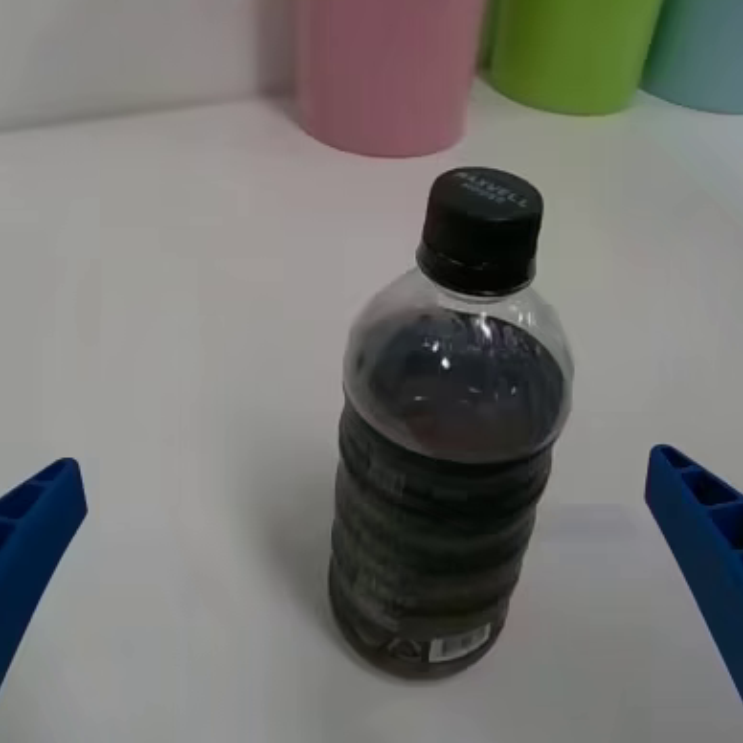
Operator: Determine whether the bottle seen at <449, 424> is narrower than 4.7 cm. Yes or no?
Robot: no
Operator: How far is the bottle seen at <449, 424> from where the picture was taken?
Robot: about 0.203 m
